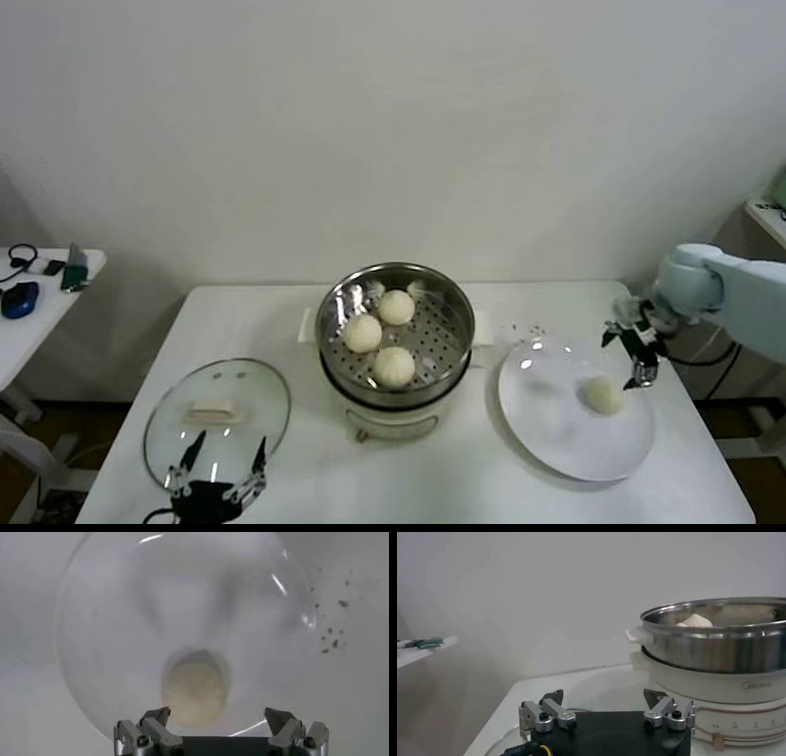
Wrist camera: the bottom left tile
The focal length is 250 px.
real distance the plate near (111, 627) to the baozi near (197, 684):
12.8 centimeters
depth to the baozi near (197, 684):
32.6 centimeters
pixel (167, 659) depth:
32.2 centimeters
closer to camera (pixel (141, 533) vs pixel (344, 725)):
pixel (141, 533)
